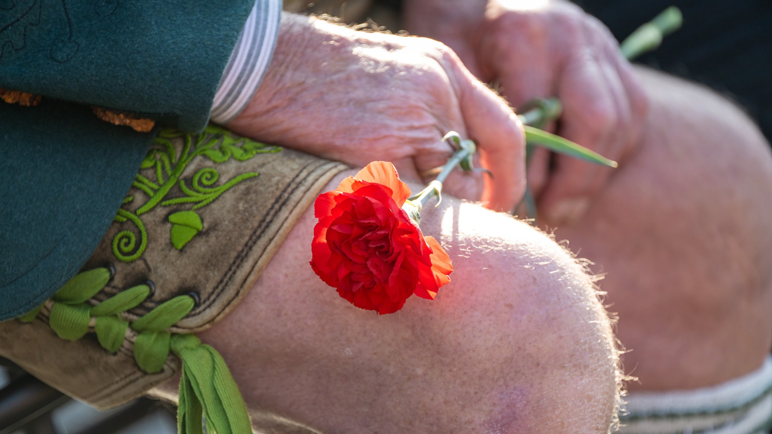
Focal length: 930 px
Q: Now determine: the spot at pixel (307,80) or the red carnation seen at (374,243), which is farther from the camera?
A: It would be the spot at pixel (307,80).
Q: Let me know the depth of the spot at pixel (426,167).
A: 58.1 cm, roughly.
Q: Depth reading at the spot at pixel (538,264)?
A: I'd estimate 49.5 cm.
